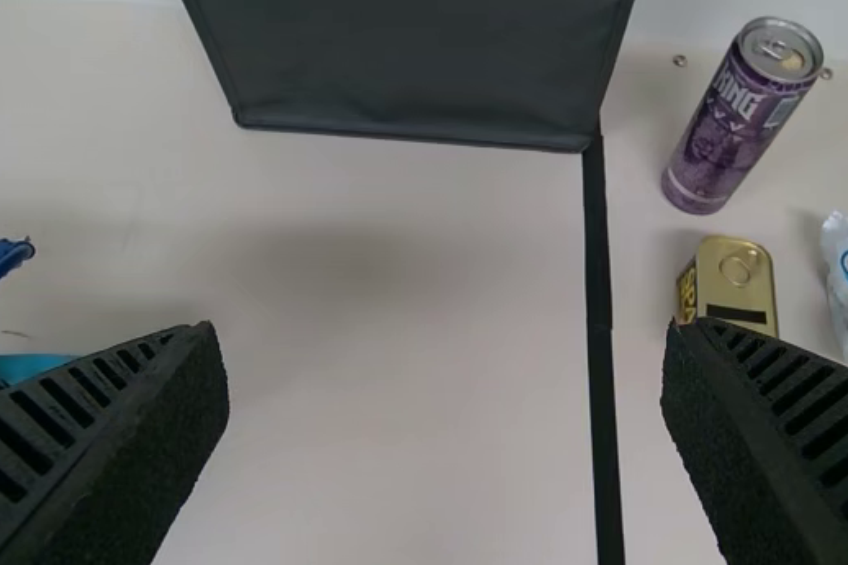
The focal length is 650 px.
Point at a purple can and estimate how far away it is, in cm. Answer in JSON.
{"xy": [771, 67], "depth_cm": 39.1}
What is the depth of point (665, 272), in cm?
49.8
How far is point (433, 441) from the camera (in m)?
0.43
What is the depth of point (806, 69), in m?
0.39
